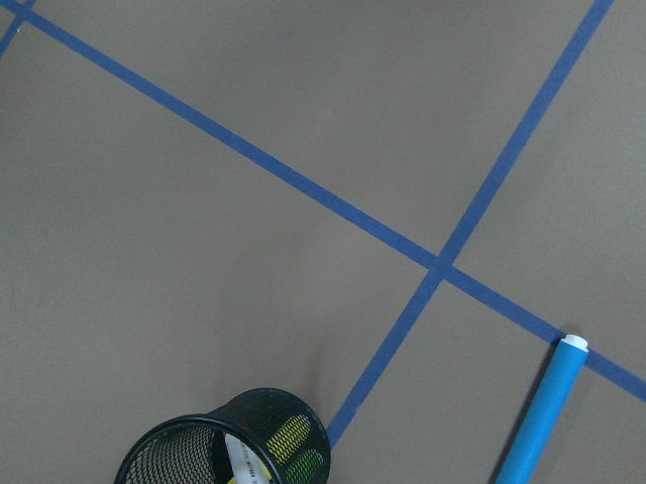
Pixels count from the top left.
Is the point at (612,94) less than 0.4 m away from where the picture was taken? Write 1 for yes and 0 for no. 1
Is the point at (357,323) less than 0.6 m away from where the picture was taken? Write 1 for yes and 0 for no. 1
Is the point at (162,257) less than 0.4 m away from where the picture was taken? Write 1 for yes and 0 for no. 1
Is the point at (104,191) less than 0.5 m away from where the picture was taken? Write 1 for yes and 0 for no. 1
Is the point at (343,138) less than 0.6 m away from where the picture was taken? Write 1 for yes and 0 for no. 1
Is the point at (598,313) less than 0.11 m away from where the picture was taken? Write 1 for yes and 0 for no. 0
